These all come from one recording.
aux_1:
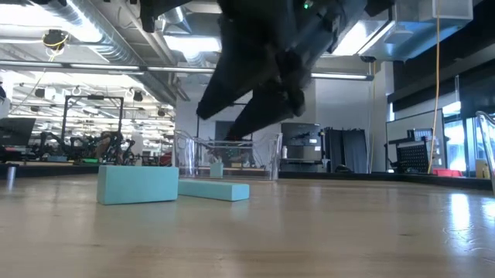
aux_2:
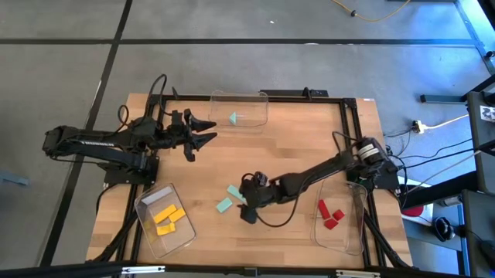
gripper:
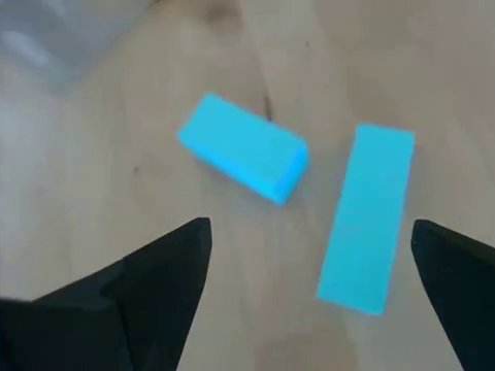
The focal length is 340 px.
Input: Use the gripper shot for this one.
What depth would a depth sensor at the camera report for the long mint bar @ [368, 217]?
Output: 162 mm, roughly.
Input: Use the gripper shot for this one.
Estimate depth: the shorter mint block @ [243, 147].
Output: About 178 mm.
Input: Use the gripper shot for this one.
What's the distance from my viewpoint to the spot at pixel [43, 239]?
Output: The camera is 220 mm from the spot at pixel [43, 239].
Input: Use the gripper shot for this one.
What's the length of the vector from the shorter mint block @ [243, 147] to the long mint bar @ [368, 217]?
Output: It comes to 73 mm.
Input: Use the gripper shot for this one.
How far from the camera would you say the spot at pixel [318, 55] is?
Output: Depth: 216 mm.
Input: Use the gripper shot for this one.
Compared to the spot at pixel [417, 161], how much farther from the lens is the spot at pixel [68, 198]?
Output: Roughly 50 mm farther from the camera.
